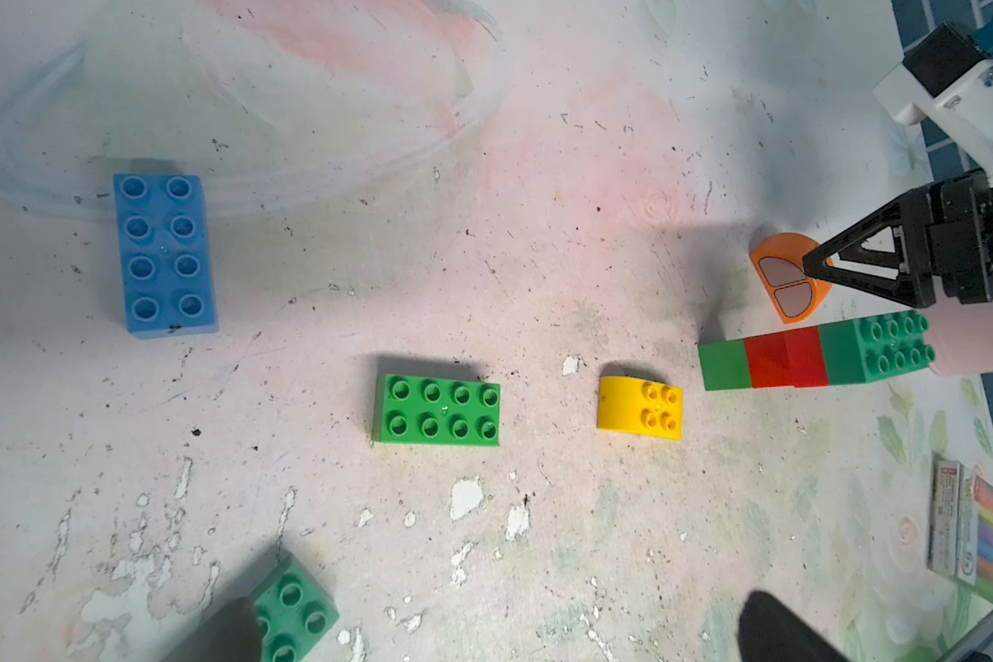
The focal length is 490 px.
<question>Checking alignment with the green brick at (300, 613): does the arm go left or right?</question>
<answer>left</answer>
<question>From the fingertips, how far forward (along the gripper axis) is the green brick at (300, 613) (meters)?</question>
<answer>0.073 meters</answer>
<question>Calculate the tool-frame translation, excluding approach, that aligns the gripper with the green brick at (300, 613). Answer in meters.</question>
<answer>left by 0.085 meters, down by 0.110 meters</answer>
